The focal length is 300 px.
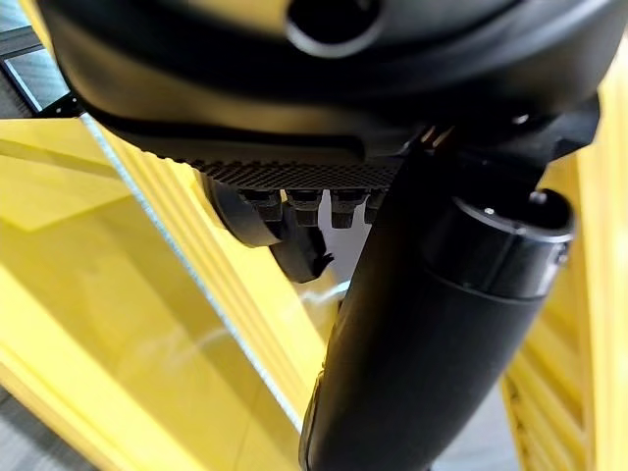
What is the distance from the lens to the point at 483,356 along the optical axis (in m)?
0.062

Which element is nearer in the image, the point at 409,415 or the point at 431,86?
the point at 431,86

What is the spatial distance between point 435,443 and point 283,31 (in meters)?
0.091

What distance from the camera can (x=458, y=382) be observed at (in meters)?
0.065

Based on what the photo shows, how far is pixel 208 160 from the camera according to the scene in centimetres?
6.9

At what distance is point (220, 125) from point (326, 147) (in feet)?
0.066

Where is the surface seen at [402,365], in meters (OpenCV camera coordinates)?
(0.016, 0.025, 0.065)

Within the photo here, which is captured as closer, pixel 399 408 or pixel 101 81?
pixel 101 81

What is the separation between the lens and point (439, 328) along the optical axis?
0.059m

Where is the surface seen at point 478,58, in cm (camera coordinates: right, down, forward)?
(2.2, -2.8, 4.3)

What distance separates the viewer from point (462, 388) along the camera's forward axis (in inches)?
2.58

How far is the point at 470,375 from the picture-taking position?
0.209 feet

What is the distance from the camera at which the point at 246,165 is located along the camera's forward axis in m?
0.073

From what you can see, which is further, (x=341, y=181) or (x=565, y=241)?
(x=341, y=181)

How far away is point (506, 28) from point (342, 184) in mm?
54

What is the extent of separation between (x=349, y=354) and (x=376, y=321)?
13mm

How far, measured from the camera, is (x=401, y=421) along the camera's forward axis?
73mm

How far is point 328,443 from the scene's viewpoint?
0.278 feet

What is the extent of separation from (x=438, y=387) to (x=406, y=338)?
0.047 feet

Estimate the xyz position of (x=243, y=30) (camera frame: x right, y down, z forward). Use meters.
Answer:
(-0.012, -0.030, 0.041)
